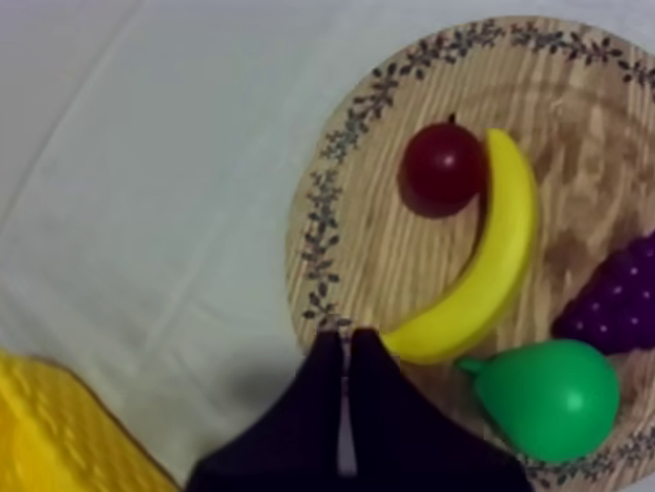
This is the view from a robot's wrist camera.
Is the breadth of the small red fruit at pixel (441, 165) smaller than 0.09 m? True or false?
true
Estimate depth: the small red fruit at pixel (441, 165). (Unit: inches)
approx. 11.1 in
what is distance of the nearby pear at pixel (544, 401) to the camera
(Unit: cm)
approx. 23.9 cm
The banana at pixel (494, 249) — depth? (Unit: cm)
approx. 27.9 cm
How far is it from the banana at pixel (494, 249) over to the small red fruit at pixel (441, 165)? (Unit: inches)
approx. 2.2 in
